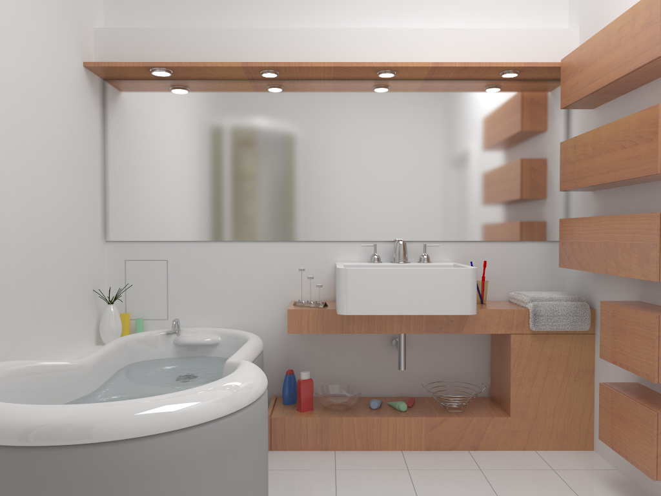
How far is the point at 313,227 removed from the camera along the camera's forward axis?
10.4 ft

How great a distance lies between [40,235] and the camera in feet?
8.08

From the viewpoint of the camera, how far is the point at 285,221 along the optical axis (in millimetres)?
3173

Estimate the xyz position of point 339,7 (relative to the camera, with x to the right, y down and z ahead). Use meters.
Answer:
(0.05, -1.32, 3.15)

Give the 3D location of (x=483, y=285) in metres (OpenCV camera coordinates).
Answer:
(0.80, 0.20, 3.00)

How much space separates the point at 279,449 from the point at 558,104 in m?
2.37

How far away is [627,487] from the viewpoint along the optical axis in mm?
2444

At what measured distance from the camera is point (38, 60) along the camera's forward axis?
8.02ft

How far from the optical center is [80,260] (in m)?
2.85

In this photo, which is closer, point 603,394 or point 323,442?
point 603,394

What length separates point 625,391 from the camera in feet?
7.60

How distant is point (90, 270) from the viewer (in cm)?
297

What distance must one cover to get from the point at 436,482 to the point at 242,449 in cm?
119

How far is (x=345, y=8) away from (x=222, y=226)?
138cm

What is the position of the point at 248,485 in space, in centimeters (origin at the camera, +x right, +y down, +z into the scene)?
(-24, 69, 167)

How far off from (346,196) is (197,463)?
1925 millimetres

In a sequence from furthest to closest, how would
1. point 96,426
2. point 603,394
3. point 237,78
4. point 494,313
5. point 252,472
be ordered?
1. point 237,78
2. point 494,313
3. point 603,394
4. point 252,472
5. point 96,426

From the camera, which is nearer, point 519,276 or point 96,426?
point 96,426

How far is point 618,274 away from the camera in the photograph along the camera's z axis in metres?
2.29

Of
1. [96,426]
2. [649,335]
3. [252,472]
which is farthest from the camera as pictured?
[649,335]

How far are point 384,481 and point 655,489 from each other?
1096 millimetres

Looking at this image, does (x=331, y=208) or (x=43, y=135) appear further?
(x=331, y=208)

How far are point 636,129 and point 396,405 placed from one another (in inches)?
66.9
